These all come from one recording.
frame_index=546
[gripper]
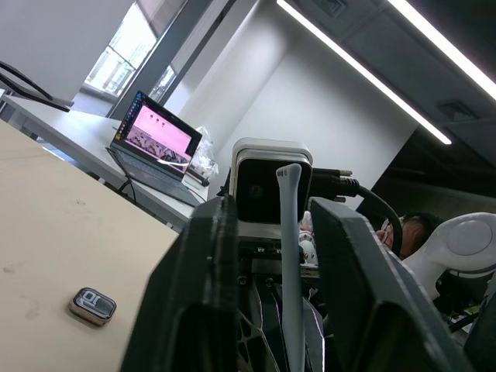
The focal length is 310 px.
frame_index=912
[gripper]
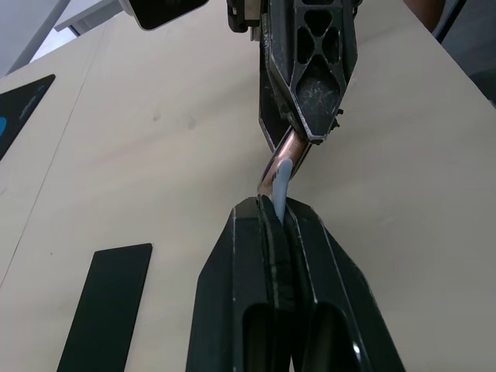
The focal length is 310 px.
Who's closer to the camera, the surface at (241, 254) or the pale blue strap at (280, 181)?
surface at (241, 254)
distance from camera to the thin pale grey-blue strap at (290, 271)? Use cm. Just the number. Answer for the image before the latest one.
9.3
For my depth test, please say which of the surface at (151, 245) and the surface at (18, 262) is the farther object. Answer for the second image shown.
surface at (18, 262)
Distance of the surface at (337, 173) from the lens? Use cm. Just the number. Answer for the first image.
17.3
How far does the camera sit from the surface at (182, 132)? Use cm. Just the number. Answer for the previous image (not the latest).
139.1
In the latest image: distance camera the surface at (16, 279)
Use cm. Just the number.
29.2
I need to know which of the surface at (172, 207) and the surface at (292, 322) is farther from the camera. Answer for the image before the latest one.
surface at (172, 207)
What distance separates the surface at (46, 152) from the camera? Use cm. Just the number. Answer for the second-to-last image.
59.3
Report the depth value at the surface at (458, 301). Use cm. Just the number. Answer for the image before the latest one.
30.7
